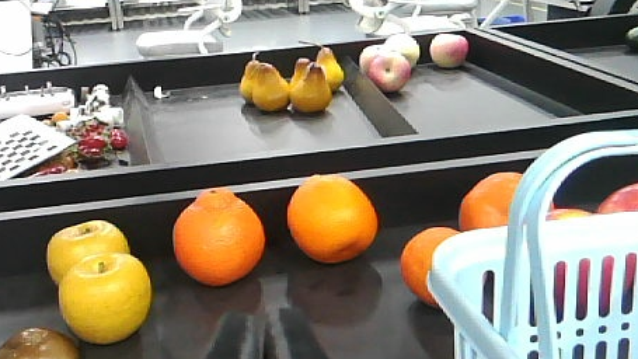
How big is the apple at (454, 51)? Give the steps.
Real size ≈ 8.2 cm
Edges: (429, 48), (468, 53)
Size in pixels = √((468 − 429)² + (53 − 48)²) = 39 px
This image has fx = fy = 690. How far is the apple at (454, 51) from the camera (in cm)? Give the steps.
Depth = focal length × real size ÷ size in pixels = 690 × 8.2 ÷ 39 = 145.1 cm
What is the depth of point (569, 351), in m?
0.474
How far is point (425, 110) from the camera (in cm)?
125.0
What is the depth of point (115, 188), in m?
0.855
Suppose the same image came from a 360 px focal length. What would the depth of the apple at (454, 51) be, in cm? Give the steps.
Depth = focal length × real size ÷ size in pixels = 360 × 8.2 ÷ 39 = 75.7 cm
